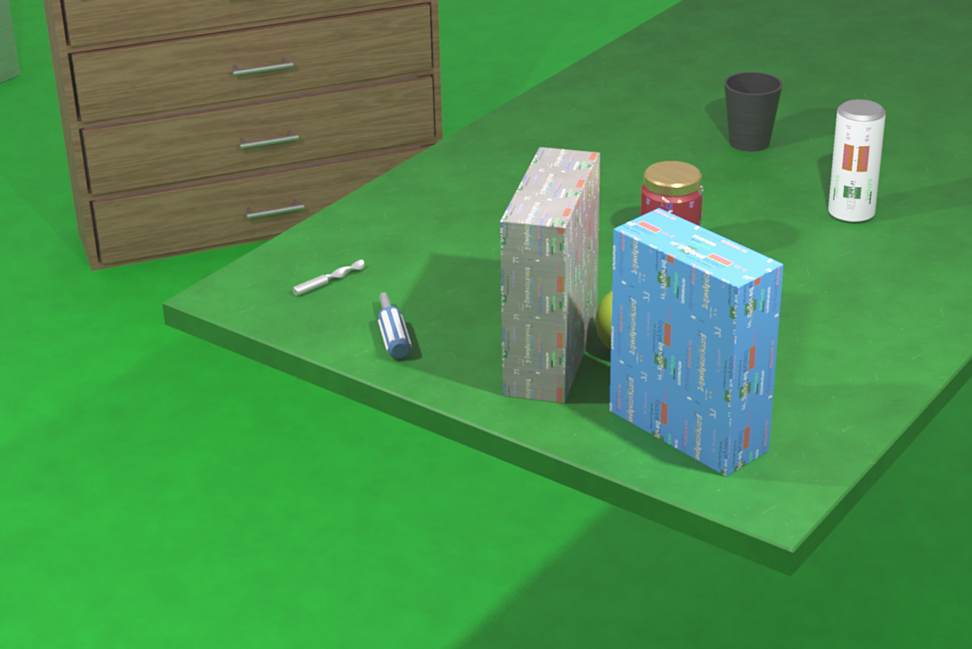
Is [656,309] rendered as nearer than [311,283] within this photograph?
Yes

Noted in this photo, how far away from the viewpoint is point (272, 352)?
1.848 meters

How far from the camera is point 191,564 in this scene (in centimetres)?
269.0

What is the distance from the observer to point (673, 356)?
5.338ft

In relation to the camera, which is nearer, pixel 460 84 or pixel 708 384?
pixel 708 384

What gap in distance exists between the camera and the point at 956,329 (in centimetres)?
184.7

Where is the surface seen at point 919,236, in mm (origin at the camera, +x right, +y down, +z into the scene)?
(490, -99, 2022)

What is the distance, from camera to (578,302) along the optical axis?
1.752m

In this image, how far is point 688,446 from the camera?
165.6 cm

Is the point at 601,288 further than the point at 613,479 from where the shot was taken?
Yes

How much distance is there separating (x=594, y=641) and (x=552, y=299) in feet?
3.179

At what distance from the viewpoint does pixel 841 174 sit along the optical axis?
2026mm

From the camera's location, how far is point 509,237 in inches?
65.40

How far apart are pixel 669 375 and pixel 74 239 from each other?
2206 mm

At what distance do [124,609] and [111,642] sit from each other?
0.235 ft

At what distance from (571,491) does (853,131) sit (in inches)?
39.55

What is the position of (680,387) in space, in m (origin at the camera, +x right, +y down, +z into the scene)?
(0.177, 0.057, 1.635)
